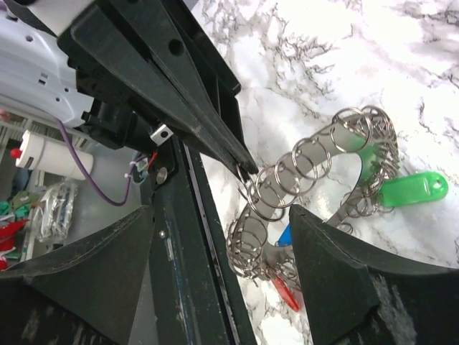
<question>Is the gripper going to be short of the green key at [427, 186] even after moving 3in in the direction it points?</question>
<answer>no</answer>
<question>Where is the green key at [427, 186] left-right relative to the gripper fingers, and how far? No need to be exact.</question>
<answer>right by 6in</answer>
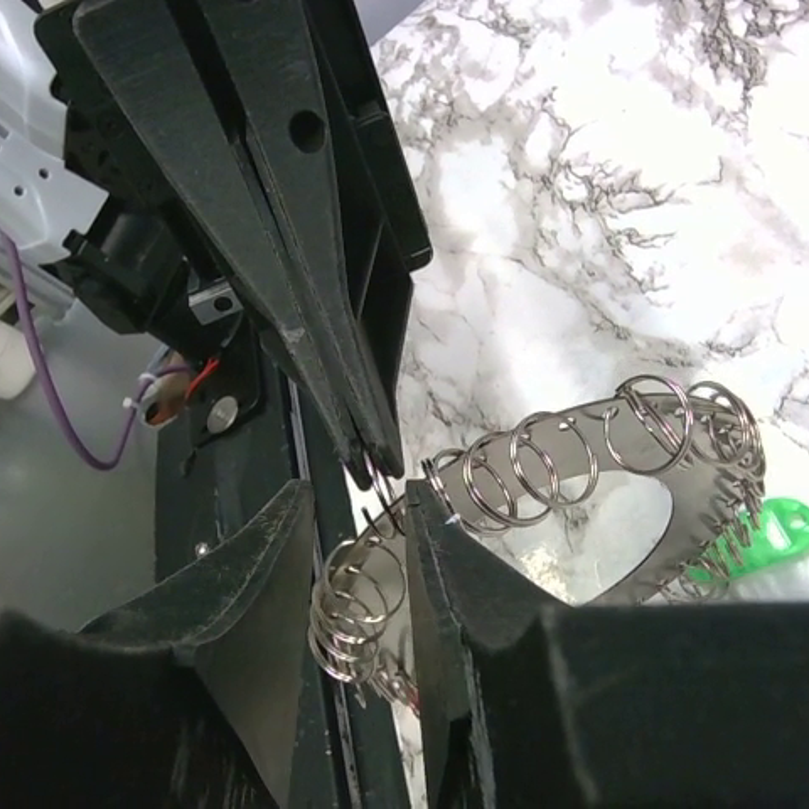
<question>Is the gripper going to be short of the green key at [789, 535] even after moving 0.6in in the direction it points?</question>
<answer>yes</answer>
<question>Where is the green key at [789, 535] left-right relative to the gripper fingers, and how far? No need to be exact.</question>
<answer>right by 6in</answer>
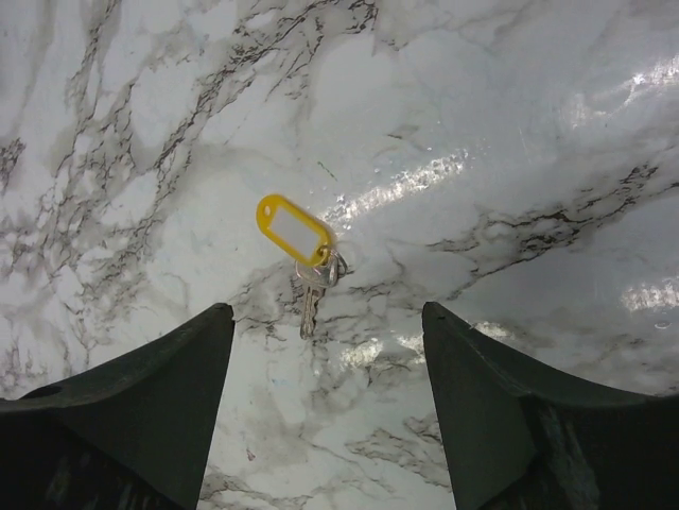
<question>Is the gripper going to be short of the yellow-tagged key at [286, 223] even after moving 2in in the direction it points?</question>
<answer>yes</answer>
